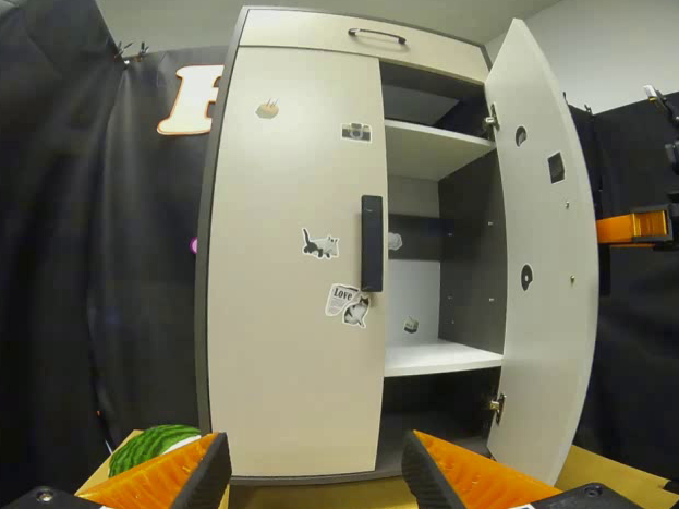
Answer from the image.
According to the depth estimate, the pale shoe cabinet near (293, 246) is 470mm from the camera.
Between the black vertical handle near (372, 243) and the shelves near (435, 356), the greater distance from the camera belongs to the shelves.
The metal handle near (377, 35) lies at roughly 559mm from the camera.
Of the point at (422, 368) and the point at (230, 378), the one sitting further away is the point at (422, 368).
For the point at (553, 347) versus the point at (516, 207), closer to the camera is the point at (553, 347).
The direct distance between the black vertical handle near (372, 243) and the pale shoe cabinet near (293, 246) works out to 106mm.
